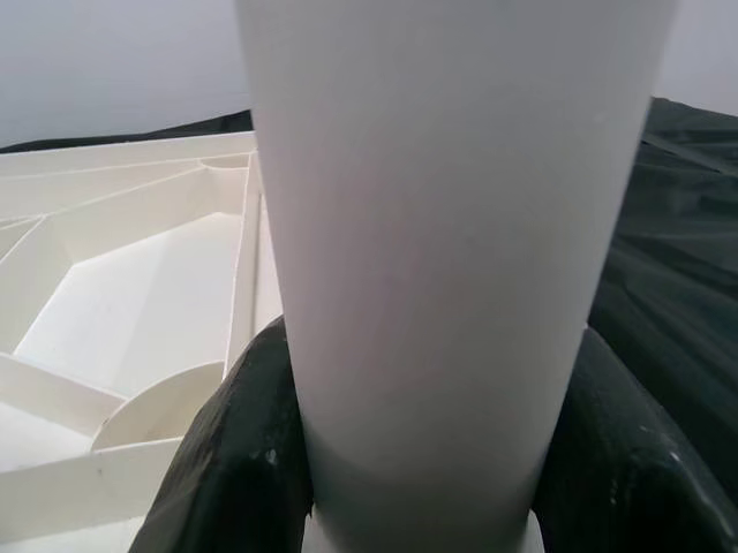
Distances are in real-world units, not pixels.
Estimate the distance that separates pixel x=573, y=484 and pixel x=260, y=400.
Answer:
42 millimetres
Quick check: how far is pixel x=542, y=452 from pixel x=322, y=449?
Answer:
29 millimetres
Camera distance of pixel x=573, y=484?
Answer:
59 millimetres
